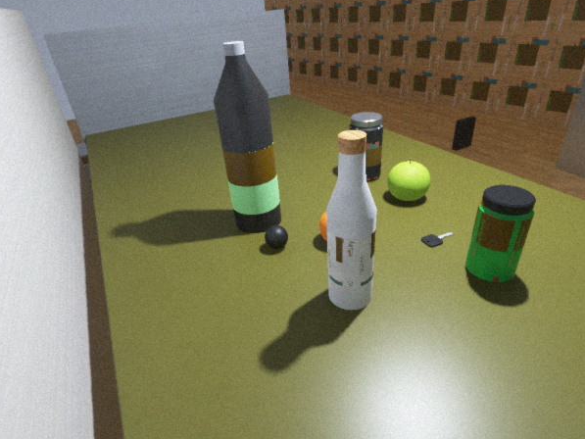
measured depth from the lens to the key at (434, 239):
60.1 centimetres
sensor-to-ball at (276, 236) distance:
59.2 centimetres
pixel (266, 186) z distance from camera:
62.3 centimetres
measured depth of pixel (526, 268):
52.9 centimetres
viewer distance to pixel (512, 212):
44.8 centimetres
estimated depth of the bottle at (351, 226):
41.7 centimetres
